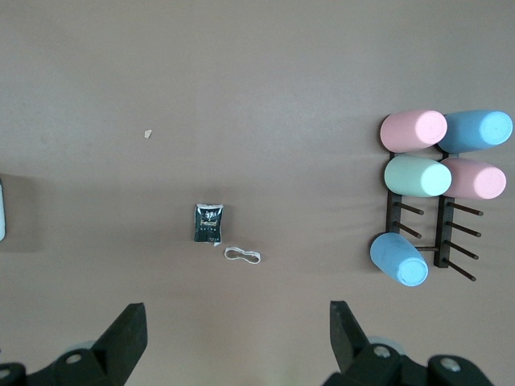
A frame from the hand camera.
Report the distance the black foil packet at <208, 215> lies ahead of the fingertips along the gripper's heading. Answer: 44 cm.
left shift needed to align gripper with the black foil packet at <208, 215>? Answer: Yes.
